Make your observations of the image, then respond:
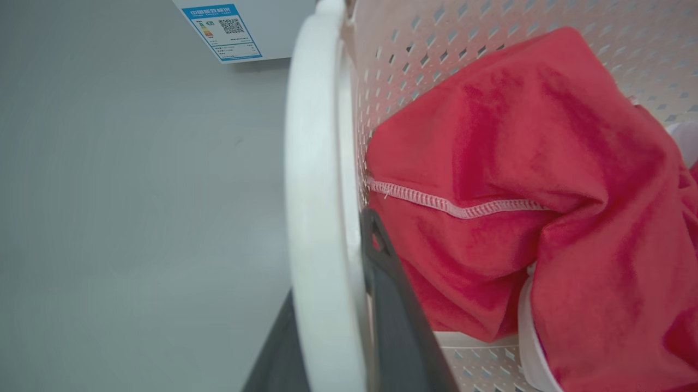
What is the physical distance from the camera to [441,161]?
0.140m

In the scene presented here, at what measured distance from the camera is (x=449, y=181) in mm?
143
